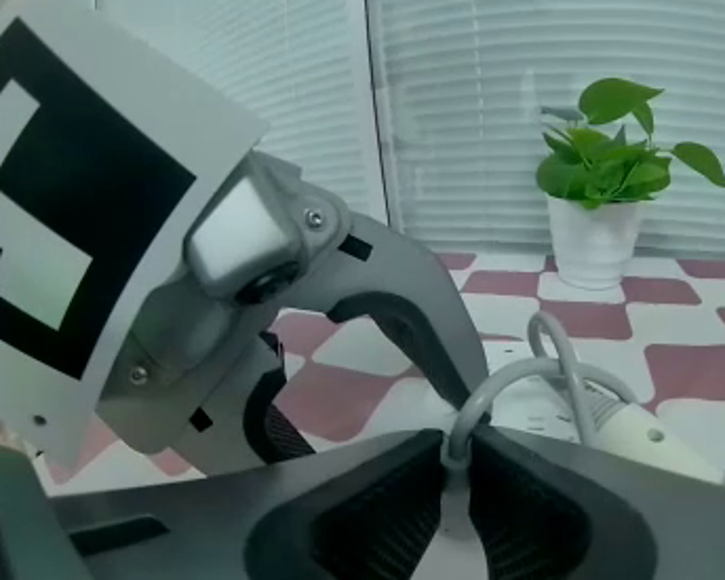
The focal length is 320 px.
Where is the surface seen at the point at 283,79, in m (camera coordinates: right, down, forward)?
(-0.166, -0.380, 0.540)

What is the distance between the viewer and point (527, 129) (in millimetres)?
371

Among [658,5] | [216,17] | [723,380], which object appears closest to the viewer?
[723,380]

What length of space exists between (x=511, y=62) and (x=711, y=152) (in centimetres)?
28.8

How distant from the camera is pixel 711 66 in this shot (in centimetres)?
18.5

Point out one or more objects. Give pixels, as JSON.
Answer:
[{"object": "white hair dryer", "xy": [639, 439]}, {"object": "grey-white cable", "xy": [521, 370]}, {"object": "potted green plant", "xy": [605, 211]}]

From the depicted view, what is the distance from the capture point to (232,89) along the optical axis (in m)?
0.610

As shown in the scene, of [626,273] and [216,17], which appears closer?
[626,273]

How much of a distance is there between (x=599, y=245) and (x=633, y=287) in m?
0.073

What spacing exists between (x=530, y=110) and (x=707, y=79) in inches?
10.09

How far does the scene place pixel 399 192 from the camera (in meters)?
0.525

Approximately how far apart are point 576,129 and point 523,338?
0.227 metres

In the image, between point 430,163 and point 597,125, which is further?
point 430,163

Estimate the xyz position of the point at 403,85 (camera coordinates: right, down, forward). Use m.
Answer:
(0.047, -0.315, 0.438)

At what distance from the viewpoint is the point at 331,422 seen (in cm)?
21.1

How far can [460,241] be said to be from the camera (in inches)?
19.92

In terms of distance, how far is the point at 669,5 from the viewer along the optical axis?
0.184m

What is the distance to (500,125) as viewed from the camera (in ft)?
1.278
